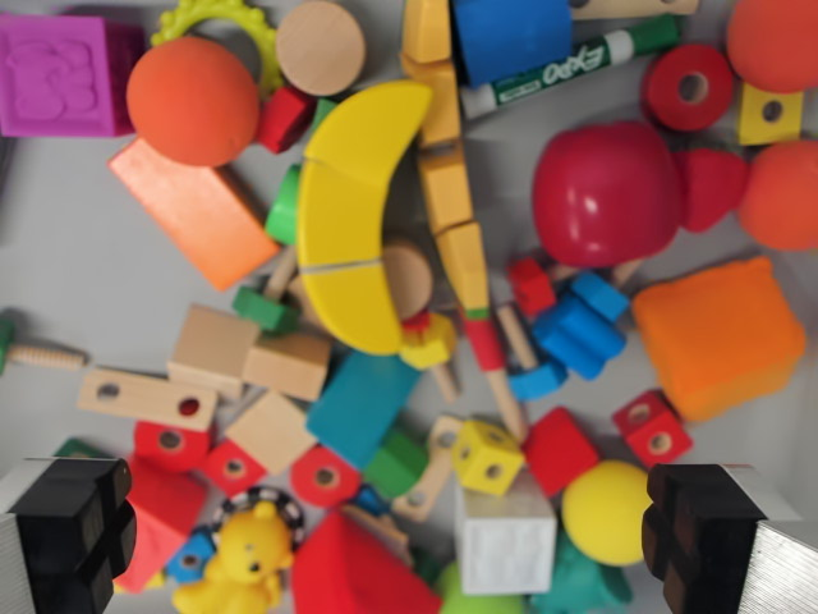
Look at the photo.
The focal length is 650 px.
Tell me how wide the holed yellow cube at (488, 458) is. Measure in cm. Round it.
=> roughly 4 cm
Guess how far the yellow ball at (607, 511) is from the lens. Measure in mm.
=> 389 mm from the camera.
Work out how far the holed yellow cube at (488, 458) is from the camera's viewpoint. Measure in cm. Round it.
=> Maybe 40 cm.
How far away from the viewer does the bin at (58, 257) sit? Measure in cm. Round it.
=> Approximately 38 cm.
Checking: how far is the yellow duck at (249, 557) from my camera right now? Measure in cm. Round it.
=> Estimated at 41 cm.
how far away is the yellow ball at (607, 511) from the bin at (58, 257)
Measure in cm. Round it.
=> Somewhere around 36 cm.
